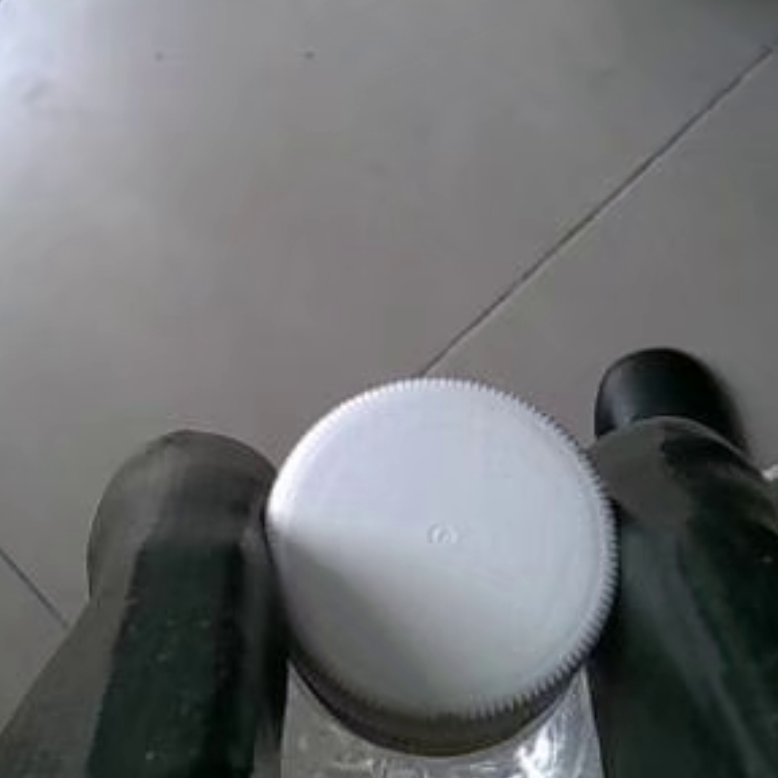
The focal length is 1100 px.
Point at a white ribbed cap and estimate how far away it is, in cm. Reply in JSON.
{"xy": [438, 517], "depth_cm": 8.3}
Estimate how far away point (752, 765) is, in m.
0.062
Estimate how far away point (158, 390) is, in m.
0.662
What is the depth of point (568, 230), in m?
0.611
